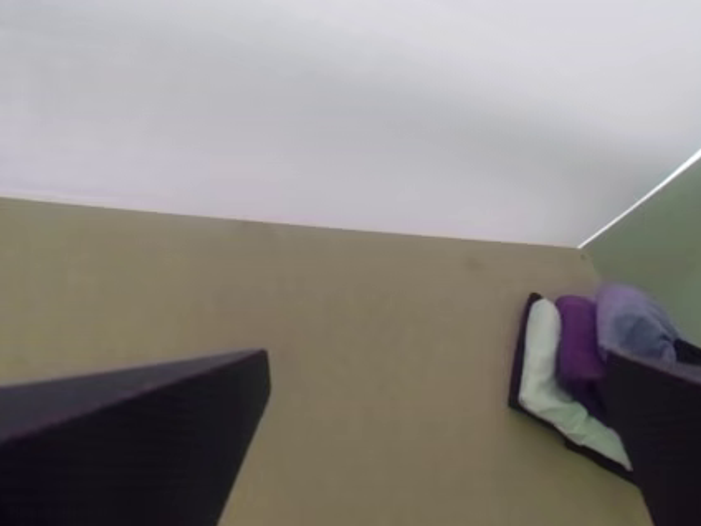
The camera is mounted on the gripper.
What's the z-distance of point (86,45) from the camera? I need it in mm.
472

Give me the depth of point (425,148). I need it in mm.
765

Quick sanity check: point (670,465) more than 200 millimetres out from the camera?
nope

how far away is point (698,247) from the camera in this shot
I need it in mm.
1589

